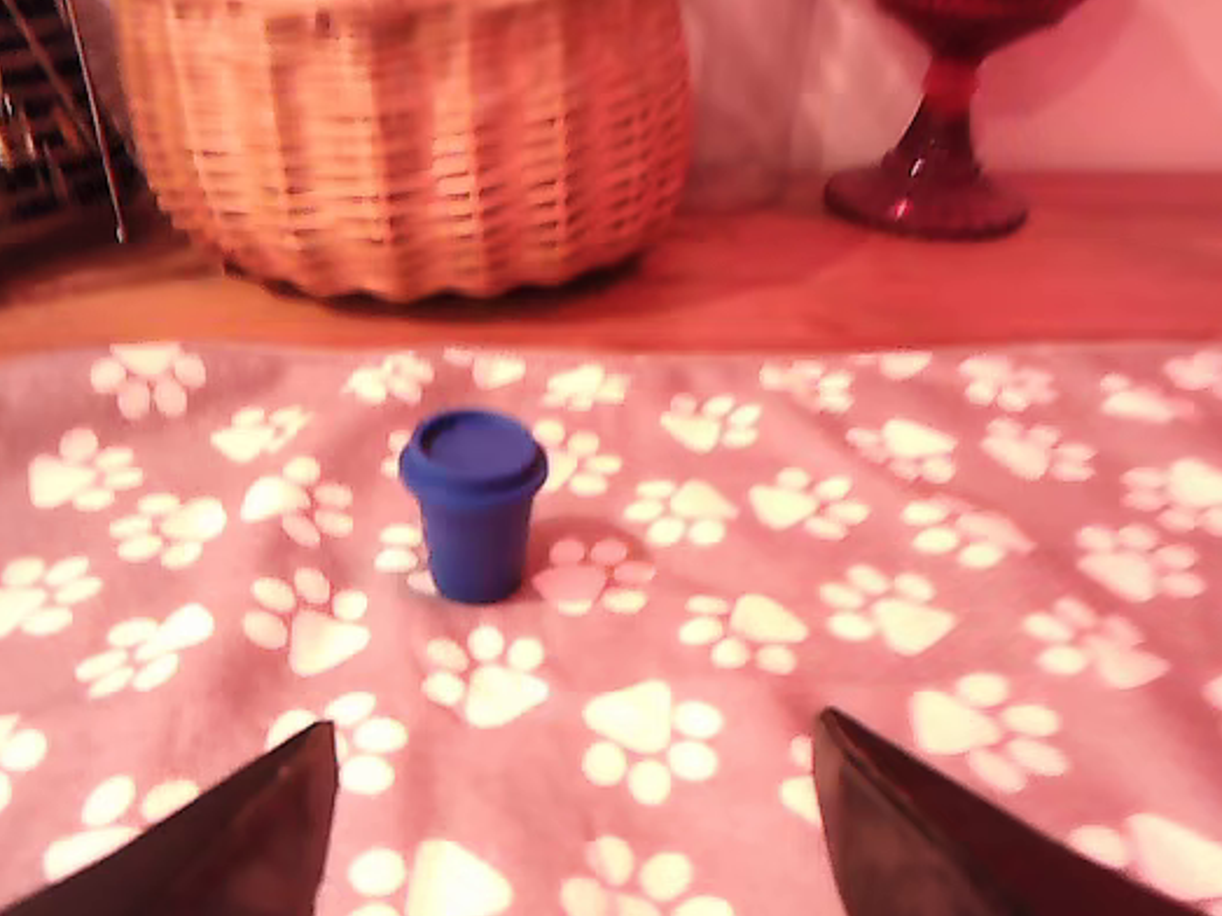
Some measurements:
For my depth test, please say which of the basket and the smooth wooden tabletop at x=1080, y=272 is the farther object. The smooth wooden tabletop
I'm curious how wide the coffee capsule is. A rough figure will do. 3 centimeters
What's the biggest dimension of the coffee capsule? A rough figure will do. 5 centimeters
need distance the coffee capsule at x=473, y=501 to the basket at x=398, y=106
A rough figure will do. 17 centimeters
